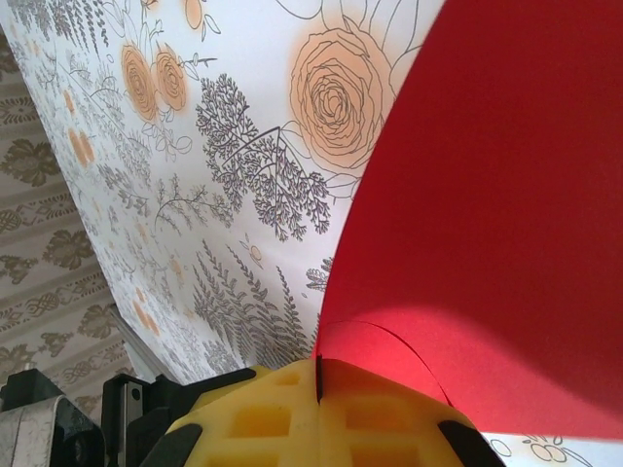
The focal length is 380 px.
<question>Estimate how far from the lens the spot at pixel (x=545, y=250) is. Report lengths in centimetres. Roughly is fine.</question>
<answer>Roughly 8 cm.</answer>
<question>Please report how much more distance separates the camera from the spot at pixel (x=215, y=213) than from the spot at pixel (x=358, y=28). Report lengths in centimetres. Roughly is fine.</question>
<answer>Roughly 10 cm.</answer>
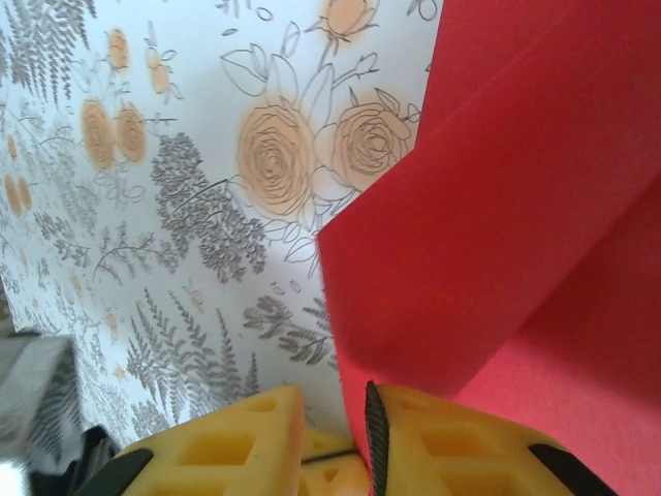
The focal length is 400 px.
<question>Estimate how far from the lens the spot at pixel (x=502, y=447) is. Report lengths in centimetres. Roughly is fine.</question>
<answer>Roughly 6 cm.</answer>
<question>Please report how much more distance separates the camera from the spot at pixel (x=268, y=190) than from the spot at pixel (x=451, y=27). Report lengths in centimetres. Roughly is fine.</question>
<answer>Roughly 5 cm.</answer>
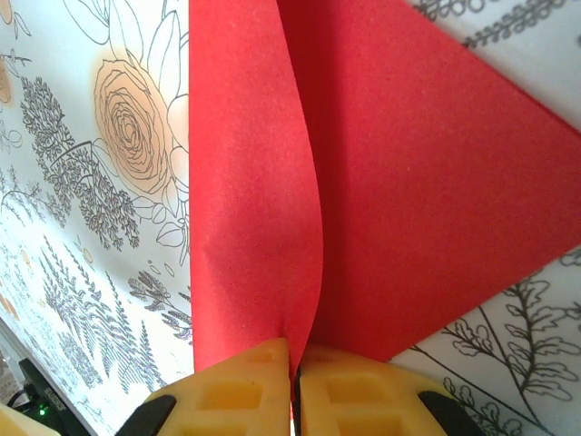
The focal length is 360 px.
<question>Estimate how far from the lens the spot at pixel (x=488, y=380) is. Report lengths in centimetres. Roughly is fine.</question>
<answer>Roughly 6 cm.</answer>
